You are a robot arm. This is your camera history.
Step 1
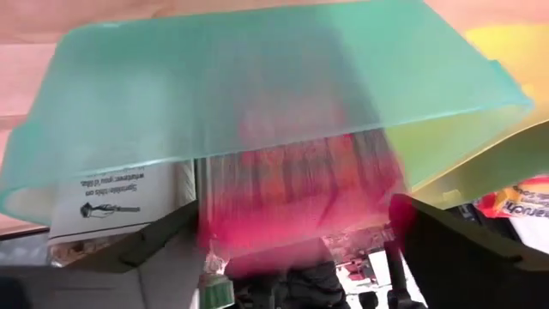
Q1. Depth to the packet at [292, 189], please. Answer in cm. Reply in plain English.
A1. 8.9 centimetres.

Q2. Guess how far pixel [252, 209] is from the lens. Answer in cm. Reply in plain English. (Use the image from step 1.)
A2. It's roughly 8.6 centimetres from the lens.

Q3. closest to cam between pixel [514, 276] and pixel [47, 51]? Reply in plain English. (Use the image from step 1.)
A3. Pixel [514, 276] is closest.

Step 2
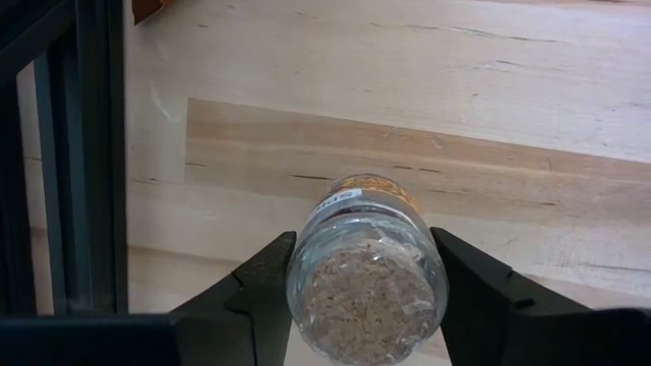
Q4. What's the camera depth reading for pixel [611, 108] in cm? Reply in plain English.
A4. 10.5 centimetres or so.

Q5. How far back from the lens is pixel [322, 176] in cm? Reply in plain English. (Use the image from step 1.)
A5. I'd estimate 9.1 centimetres.

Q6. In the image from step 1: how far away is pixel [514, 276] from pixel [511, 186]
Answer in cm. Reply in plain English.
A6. Somewhere around 38.8 centimetres.

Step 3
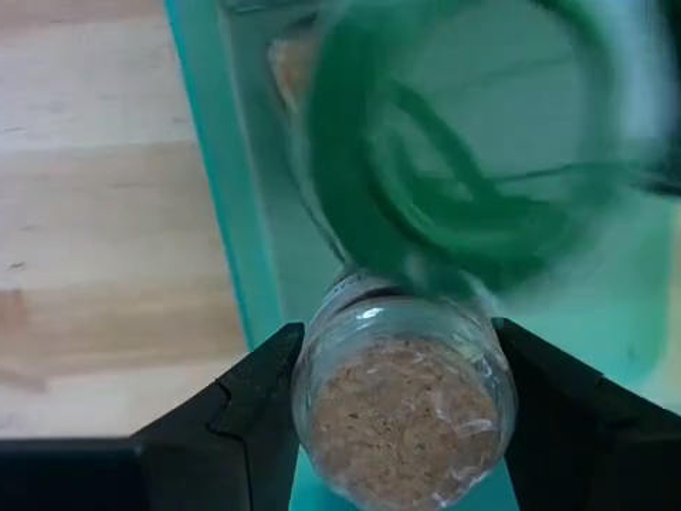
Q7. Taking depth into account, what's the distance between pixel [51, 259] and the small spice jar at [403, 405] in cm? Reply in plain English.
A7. Around 12.9 centimetres.

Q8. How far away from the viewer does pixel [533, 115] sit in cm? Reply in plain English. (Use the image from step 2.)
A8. Around 11.0 centimetres.

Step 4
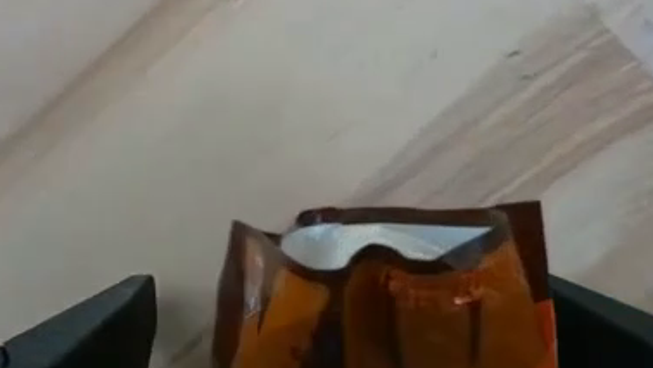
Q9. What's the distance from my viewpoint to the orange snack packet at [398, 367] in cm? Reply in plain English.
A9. The camera is 7.8 centimetres from the orange snack packet at [398, 367].

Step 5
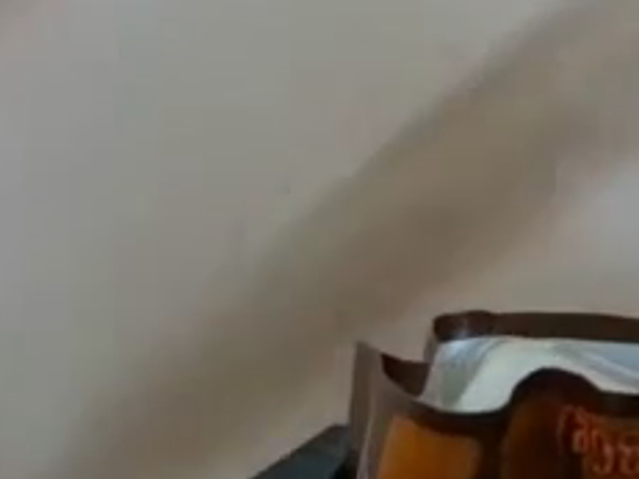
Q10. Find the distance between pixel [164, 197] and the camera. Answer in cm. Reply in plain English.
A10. 13.2 centimetres.

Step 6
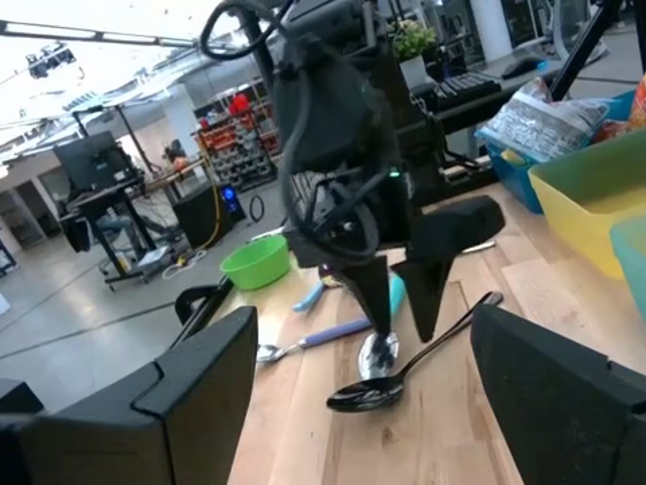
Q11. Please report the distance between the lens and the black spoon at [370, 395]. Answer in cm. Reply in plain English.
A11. About 34.9 centimetres from the camera.

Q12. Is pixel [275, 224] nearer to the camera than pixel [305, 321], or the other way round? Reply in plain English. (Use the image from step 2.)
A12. Pixel [305, 321] is closer to the camera.

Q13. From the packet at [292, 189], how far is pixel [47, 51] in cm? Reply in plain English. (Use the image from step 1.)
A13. Approximately 10.9 centimetres.

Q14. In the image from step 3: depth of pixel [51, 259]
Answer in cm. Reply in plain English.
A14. That's 14.7 centimetres.

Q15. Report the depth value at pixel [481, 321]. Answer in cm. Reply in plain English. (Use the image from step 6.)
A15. It's roughly 10.1 centimetres from the lens.

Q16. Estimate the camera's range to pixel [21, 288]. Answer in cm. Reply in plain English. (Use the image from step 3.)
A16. 14.8 centimetres, roughly.

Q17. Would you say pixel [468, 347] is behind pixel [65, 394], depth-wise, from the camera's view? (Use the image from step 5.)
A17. No.

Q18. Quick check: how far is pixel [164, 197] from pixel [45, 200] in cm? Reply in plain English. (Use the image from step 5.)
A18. Looks like 1.7 centimetres.

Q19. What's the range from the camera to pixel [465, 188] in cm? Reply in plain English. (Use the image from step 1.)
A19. It's about 38.1 centimetres away.

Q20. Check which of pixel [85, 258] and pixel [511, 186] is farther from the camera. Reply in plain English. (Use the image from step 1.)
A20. Pixel [511, 186], by depth.

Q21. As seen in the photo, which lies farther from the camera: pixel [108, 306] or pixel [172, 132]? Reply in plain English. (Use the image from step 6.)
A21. My answer is pixel [172, 132].

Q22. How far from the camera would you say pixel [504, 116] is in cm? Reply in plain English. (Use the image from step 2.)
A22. Its depth is about 11.2 centimetres.

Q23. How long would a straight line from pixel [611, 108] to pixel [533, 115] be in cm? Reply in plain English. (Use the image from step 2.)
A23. About 2.3 centimetres apart.

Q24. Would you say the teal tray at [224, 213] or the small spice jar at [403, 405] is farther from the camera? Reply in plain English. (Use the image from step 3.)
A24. I'd go with the teal tray.

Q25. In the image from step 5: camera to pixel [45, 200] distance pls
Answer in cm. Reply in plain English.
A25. 13.5 centimetres from the camera.

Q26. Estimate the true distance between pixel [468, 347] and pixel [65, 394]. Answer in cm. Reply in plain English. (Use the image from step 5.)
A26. ~7.3 centimetres

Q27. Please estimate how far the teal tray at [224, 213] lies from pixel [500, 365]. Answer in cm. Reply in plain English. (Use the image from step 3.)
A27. Best guess: 10.5 centimetres.

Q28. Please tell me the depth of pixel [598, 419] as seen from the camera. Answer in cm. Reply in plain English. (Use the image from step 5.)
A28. The depth is 7.5 centimetres.

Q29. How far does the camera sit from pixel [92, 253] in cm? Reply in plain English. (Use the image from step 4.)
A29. About 11.0 centimetres from the camera.

